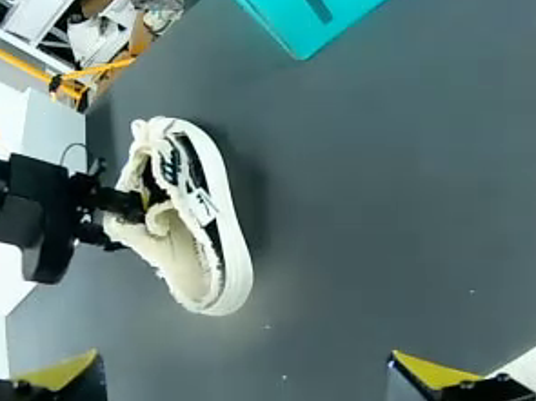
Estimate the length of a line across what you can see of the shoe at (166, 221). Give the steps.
Actual size: about 13.4 cm
Edges: (109, 237), (234, 203)
Size in pixels = sqrt((234 - 109)^2 + (237 - 203)^2) = 130 px
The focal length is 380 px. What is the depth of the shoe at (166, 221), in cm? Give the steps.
Depth = focal length * actual size / size in pixels = 380 * 13.4 / 130 = 39.2 cm
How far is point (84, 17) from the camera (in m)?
2.228
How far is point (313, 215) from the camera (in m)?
0.357
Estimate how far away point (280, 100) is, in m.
0.420
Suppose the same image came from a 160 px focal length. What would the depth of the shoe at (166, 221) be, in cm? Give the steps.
Depth = focal length * actual size / size in pixels = 160 * 13.4 / 130 = 16.5 cm
